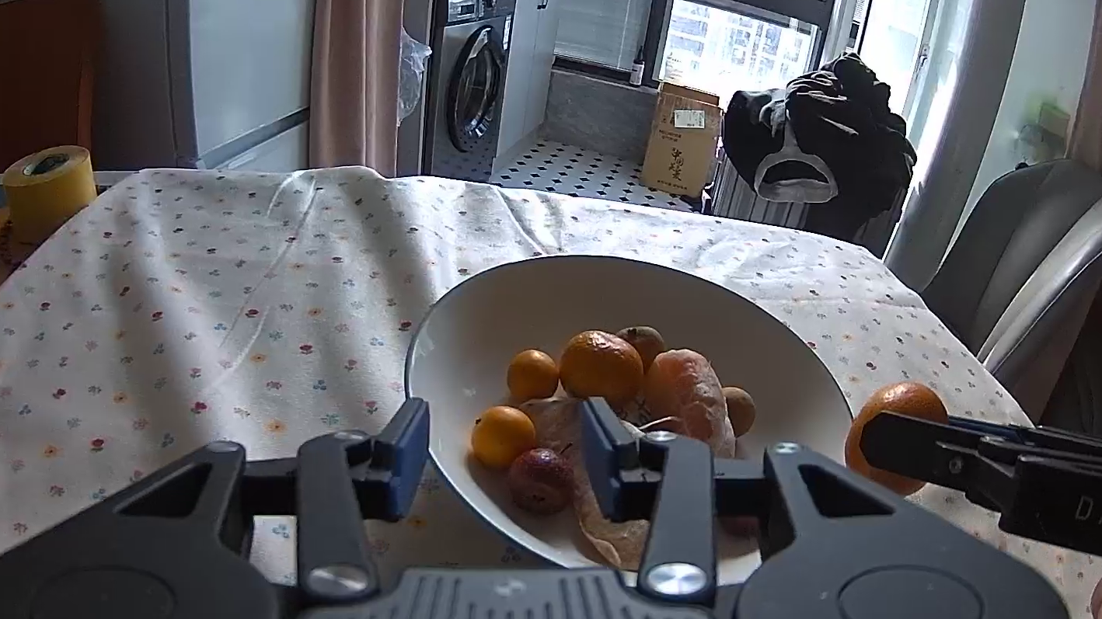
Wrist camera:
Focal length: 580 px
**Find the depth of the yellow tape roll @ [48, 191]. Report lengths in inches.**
12.5 inches.

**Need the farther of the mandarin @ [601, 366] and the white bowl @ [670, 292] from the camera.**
The farther one is the white bowl.

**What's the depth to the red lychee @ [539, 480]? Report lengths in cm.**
Somewhere near 20.8 centimetres.

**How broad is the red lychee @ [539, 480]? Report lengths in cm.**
My estimate is 2.5 centimetres.

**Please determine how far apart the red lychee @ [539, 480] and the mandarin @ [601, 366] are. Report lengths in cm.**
My estimate is 6.1 centimetres.

